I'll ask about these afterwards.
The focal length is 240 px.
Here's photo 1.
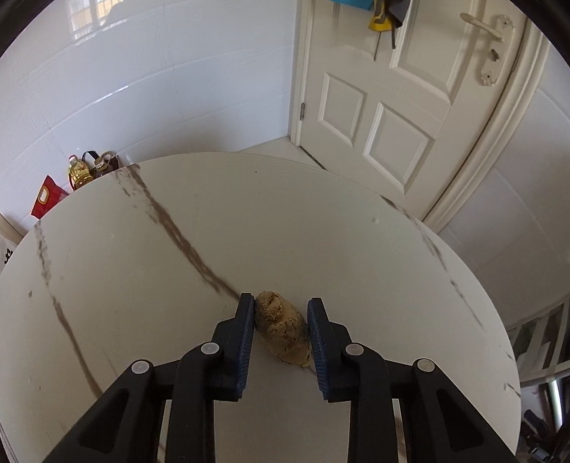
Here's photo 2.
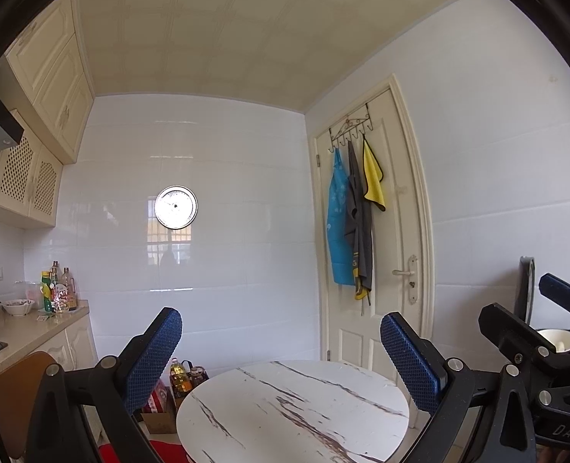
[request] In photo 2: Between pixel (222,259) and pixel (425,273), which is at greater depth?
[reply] Pixel (222,259) sits farther back.
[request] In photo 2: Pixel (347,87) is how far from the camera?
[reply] 65.9in or so.
